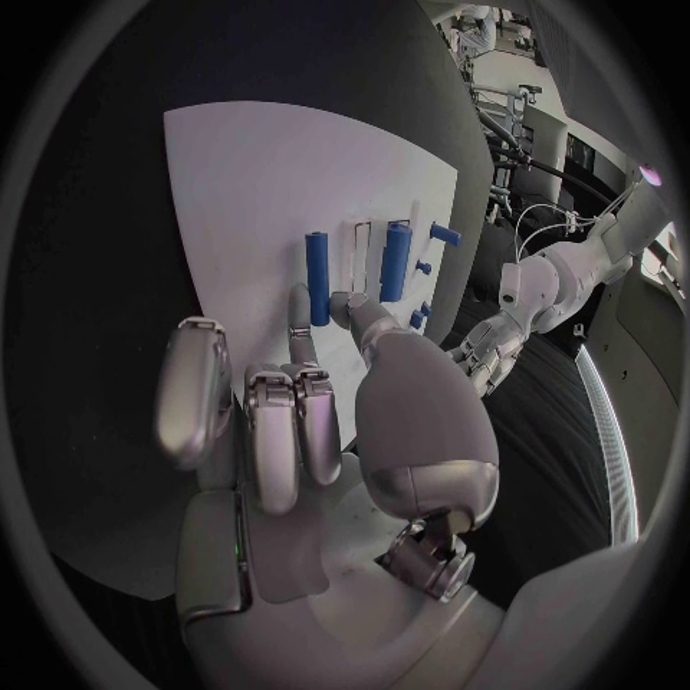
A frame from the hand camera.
Q: Using depth, how far is the spot at (x=397, y=279) from the spot at (x=252, y=304)? Measure in mm. Answer in JSON.
A: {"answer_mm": 129}
Q: I want to know how far the spot at (x=285, y=308) is from the camera. Measure in mm. Answer in JSON.
A: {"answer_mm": 136}
Q: I'd like the distance from the camera to the spot at (x=397, y=279). Measure in mm. Answer in JSON.
A: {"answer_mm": 176}
Q: Give me the depth of the spot at (x=252, y=304). Measure in mm. Answer in JSON.
A: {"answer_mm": 116}
Q: Do you think the spot at (x=199, y=304) or the spot at (x=417, y=140) is closer to the camera? Answer in JSON.
A: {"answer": "spot at (x=199, y=304)"}
Q: Where along the depth axis is the spot at (x=426, y=194), counting from the camera? Measure in mm. Answer in JSON.
A: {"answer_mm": 205}
Q: For this image, is the spot at (x=189, y=291) less than 64 millimeters away from the camera? Answer in JSON.
A: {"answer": false}
